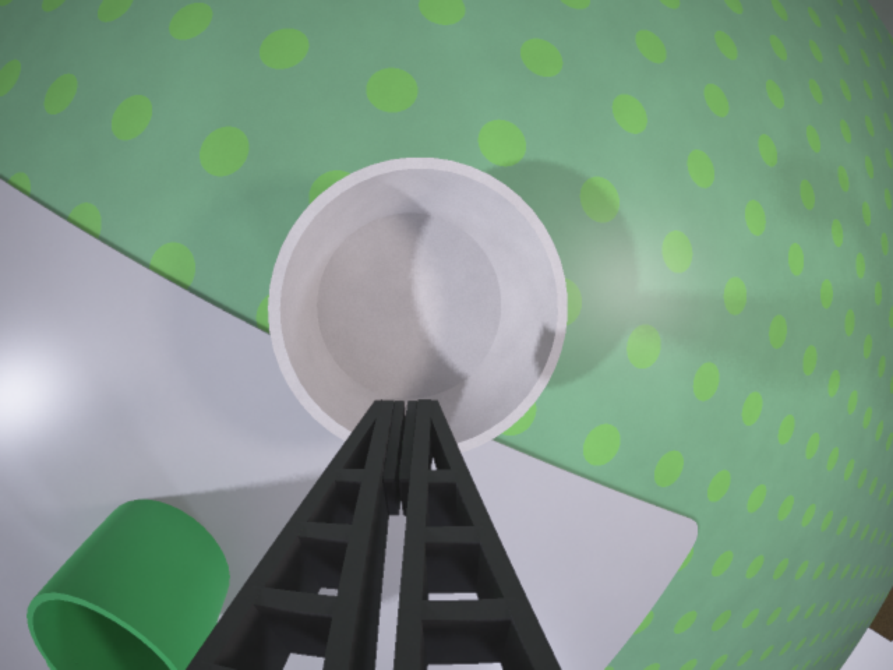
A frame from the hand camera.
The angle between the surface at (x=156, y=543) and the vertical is 0 degrees.
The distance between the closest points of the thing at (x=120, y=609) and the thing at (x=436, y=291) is 9.2 centimetres.
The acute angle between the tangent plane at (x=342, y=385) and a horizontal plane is 75 degrees.
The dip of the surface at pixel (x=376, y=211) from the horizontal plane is 74 degrees.
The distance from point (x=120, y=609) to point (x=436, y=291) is 16.9 centimetres.
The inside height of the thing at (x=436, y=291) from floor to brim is 3.6 centimetres.
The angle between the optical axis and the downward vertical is 13 degrees.
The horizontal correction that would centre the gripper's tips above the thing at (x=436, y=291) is 2.6 centimetres.
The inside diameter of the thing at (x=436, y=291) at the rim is 9.3 centimetres.
